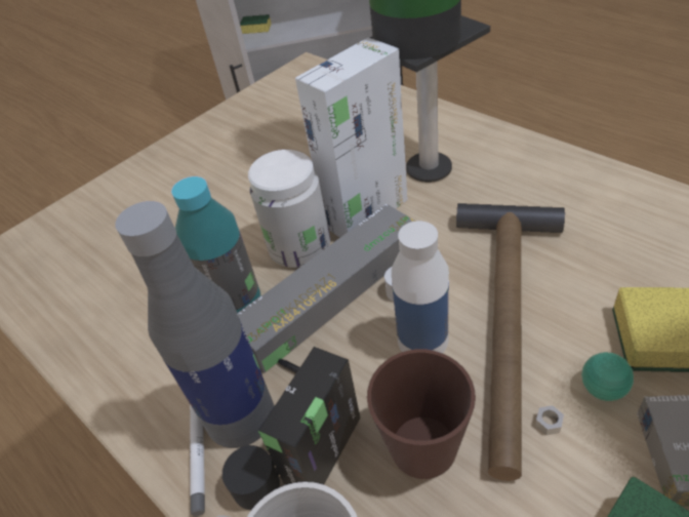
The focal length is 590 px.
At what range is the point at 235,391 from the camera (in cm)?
43.6

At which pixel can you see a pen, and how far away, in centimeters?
(197, 465), 47.1 centimeters

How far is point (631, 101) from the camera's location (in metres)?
2.09

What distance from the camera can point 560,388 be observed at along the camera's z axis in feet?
1.60

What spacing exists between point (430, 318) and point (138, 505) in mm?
1067

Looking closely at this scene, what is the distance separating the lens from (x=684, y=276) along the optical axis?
0.55 metres

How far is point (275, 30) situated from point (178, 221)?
1.59 m

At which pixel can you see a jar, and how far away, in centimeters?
(289, 206), 55.7 centimeters

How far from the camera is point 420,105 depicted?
0.64m

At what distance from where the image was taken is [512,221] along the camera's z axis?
0.60 m

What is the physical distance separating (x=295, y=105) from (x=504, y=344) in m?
0.51

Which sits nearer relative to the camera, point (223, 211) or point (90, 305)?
point (223, 211)

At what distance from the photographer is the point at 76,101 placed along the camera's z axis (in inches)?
101.71

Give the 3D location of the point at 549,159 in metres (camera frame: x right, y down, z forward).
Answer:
(0.246, -0.119, 0.698)

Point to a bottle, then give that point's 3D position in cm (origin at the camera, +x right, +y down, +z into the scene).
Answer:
[214,241], at (-11.2, -1.5, 51.1)

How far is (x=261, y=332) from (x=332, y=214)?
166 millimetres

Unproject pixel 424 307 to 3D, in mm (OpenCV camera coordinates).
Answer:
(65, 39, 469)

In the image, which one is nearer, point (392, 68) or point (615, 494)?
point (615, 494)

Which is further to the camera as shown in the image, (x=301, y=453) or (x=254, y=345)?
(x=254, y=345)

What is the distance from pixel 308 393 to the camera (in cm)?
41.3
